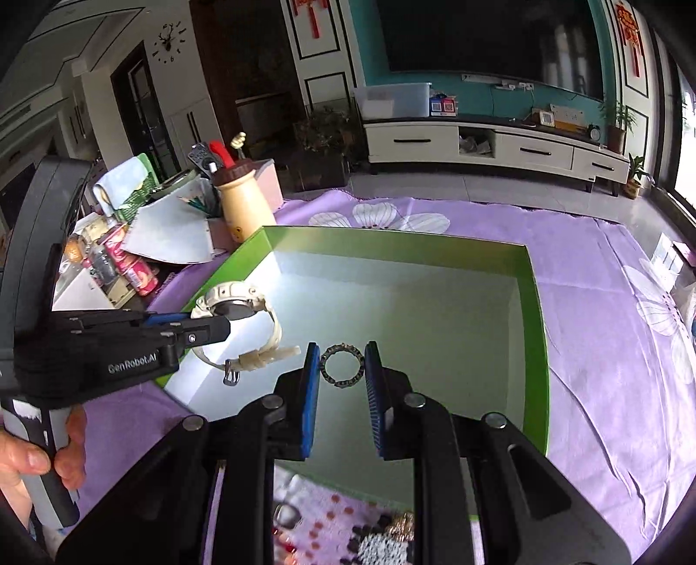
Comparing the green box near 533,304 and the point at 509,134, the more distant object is the point at 509,134.
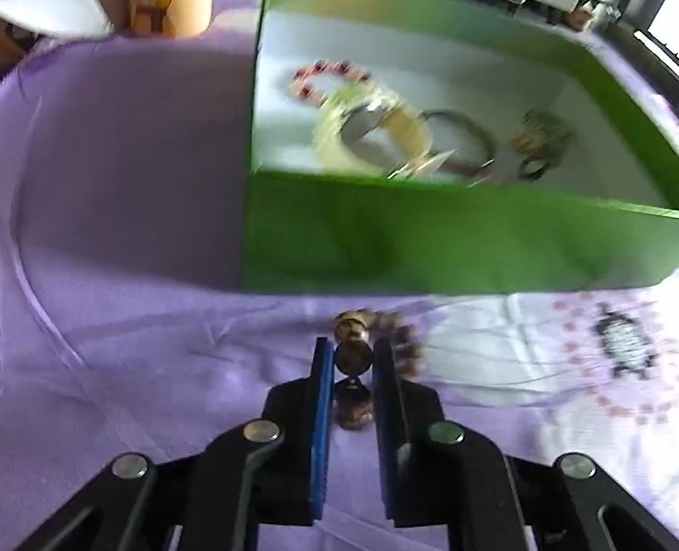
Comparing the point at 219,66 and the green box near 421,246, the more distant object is the point at 219,66.
